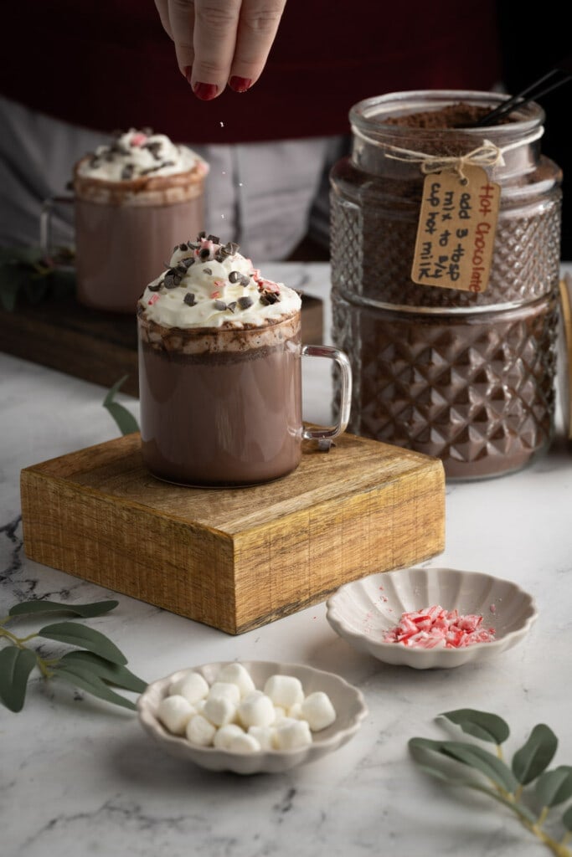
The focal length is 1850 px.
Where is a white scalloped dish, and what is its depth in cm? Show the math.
Position in the image: (259, 758)
Opposite edges: (142, 726), (365, 712)
Apparent span = √((365 - 142)² + (726 - 712)²) = 223 px
Real span ≈ 9.6 cm
Distance from the camera = focal length × real span / apparent span = 1850 × 9.6 / 223 = 79.6 cm
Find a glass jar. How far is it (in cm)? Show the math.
Position in the image: (436, 330)
Opposite edges: (423, 94), (467, 477)
Apparent span = √((467 - 423)² + (477 - 94)²) = 386 px
Real span ≈ 22.2 cm
Distance from the camera = focal length × real span / apparent span = 1850 × 22.2 / 386 = 106.4 cm
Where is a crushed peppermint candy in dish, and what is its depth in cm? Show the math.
Position in the image: (435, 626)
Opposite edges: (326, 615), (535, 617)
Apparent span = √((535 - 326)² + (617 - 615)²) = 209 px
Real span ≈ 10.2 cm
Distance from the camera = focal length × real span / apparent span = 1850 × 10.2 / 209 = 90.3 cm
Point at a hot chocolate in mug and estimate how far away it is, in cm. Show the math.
Position in the image: (224, 372)
Opposite edges: (204, 238), (242, 484)
Apparent span = √((242 - 204)² + (484 - 238)²) = 249 px
Real span ≈ 12.8 cm
Distance from the camera = focal length × real span / apparent span = 1850 × 12.8 / 249 = 95.1 cm
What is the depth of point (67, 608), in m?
0.919
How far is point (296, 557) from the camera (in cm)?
92.7
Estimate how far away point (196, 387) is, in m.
0.939
